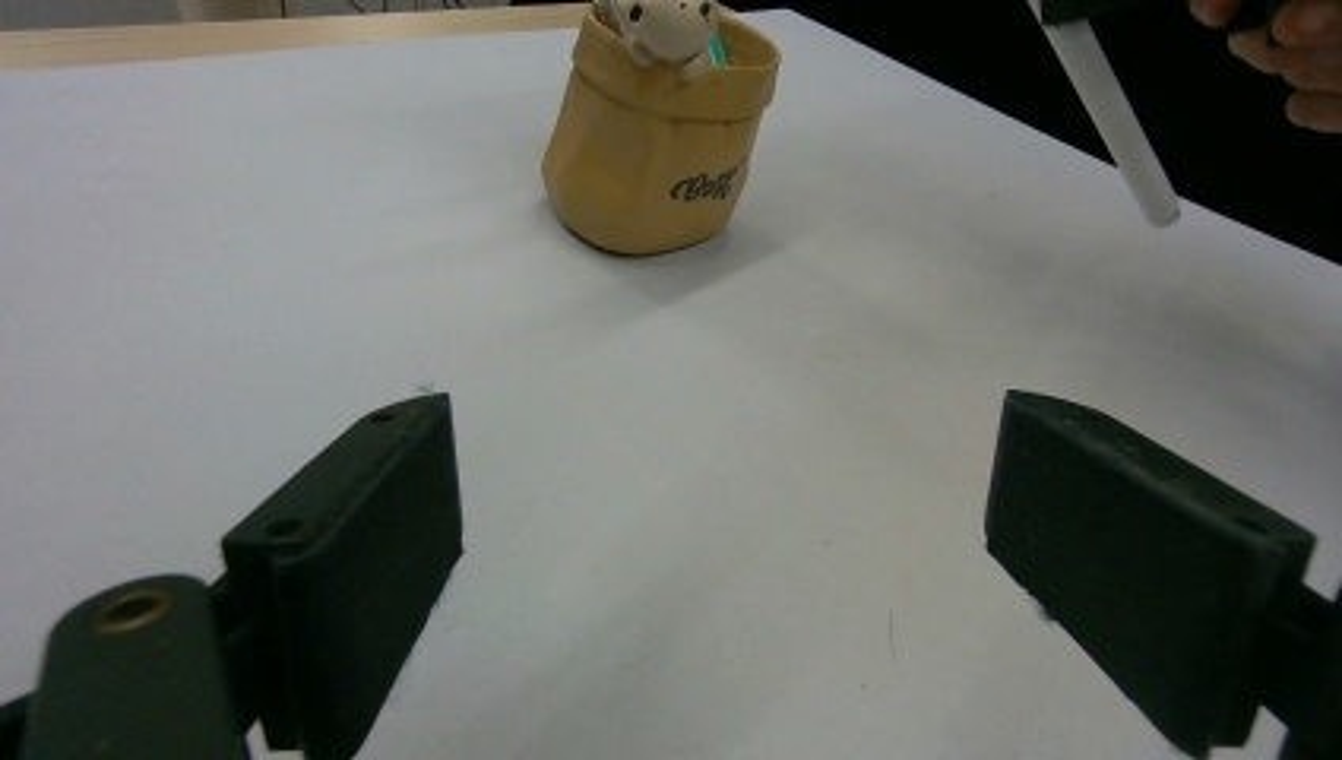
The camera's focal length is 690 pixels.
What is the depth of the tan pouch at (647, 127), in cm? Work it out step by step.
Real size ≈ 7.3 cm
Edges: (565, 105), (748, 156)
Size in the image = √((748 - 565)² + (156 - 105)²) = 190 px
Distance from the camera = focal length × real size / size in the image = 690 × 7.3 / 190 = 26.5 cm
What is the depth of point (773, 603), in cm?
17.8
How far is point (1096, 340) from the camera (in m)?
0.312
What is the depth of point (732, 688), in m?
0.159
